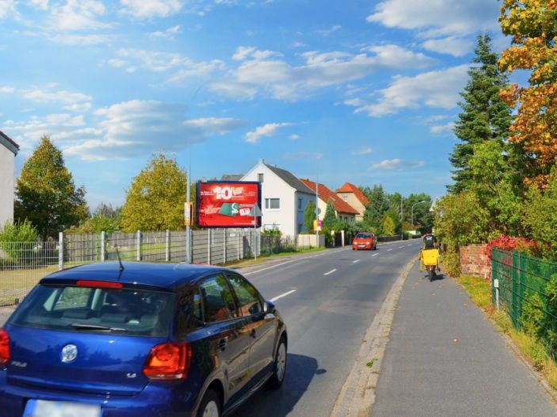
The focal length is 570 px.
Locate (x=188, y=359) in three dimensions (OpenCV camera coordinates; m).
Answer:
(-0.63, 1.07, 4.04)

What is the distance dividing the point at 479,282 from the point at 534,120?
532 centimetres

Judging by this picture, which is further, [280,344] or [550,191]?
[550,191]

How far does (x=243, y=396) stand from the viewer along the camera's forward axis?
523cm

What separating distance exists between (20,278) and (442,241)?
1594 cm

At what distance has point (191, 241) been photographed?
27.7 m

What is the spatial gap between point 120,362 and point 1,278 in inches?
483

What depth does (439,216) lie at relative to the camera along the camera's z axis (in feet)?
76.6

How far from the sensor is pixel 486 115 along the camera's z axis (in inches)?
1226

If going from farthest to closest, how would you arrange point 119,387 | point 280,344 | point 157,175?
point 157,175, point 280,344, point 119,387

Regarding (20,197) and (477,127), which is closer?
(477,127)

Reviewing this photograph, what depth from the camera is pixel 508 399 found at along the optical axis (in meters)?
5.91

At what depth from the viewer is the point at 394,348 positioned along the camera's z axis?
850 centimetres

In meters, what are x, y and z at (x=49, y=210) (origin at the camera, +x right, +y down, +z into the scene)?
(-15.44, 0.13, 38.57)

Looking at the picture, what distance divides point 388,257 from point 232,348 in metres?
32.6

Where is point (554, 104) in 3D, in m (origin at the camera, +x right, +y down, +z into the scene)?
(6.36, -2.41, 13.20)

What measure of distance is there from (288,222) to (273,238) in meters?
23.4

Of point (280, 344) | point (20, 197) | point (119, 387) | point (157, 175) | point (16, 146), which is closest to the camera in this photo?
point (119, 387)

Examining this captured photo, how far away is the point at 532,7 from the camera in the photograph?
13566mm

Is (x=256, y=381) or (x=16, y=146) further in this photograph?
(x=16, y=146)

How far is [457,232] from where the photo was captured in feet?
68.5

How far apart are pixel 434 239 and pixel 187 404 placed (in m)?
18.1

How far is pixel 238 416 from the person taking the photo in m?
5.67
